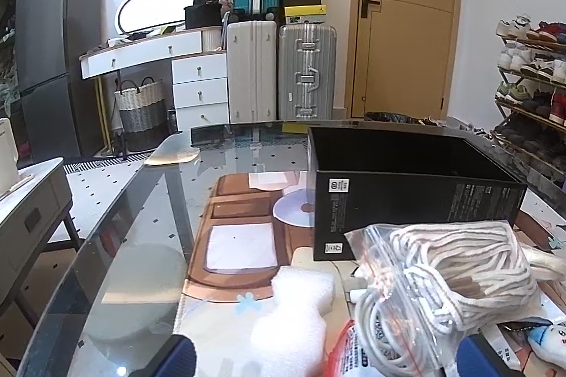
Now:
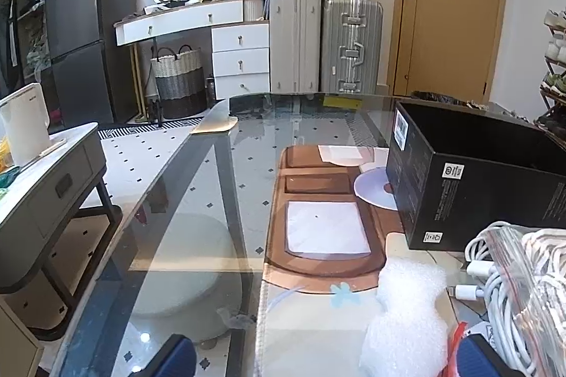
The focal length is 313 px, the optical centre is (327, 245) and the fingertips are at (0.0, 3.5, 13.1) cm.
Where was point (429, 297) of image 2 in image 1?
[312, 299]
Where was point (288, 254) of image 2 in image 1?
[205, 271]
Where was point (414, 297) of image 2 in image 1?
[298, 300]
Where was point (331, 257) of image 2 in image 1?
[240, 272]
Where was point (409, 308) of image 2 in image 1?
[292, 309]
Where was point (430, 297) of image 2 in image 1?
[313, 299]
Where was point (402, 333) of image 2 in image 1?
[282, 331]
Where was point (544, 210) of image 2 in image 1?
[447, 212]
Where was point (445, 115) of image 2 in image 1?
[349, 136]
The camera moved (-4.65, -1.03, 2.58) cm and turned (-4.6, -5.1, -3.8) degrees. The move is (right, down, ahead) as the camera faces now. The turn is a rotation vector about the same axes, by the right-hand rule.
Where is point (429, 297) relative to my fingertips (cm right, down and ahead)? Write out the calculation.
Match in image 1: (312, 299)
Lens distortion: small
With the camera's turn undone = (312, 299) rotated by (4.6, 5.1, 3.8) degrees = (337, 273)
Parallax in x = 337 − 429 = -92 px
Pixels from centre = 337 − 327 = 10 px
Depth = (focal length × move right − pixels from centre × move ahead) / parallax = (313 × (-4.65) − 10 × 2.58) / (-92) = (-1455.45 − 25.8) / (-92) = -1481.25 / (-92) = 16.1 cm
Right of the camera ≈ 5.5 cm
Down from the camera ≈ 2.8 cm
From the fingertips = (right, down, depth) − fingertips = (5.5, 2.8, 16.1) − (0.0, 3.5, 13.1) = (5.5, -0.7, 3.0) cm
Between the fingers? no
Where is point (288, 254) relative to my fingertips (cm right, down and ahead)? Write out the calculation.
Match in image 1: (205, 271)
Lens distortion: too large to triangulate
Depth by eye ≈ 20.6 cm
Right of the camera = (x − centre x) × depth / focal length = (288 − 327) × 20.6 / 313 = -2.6 cm
Down from the camera = (y − centre y) × depth / focal length = (254 − 245) × 20.6 / 313 = 0.6 cm
From the fingertips = (right, down, depth) − fingertips = (-2.6, 0.6, 20.6) − (0.0, 3.5, 13.1) = (-2.6, -2.9, 7.5) cm
Between the fingers? no
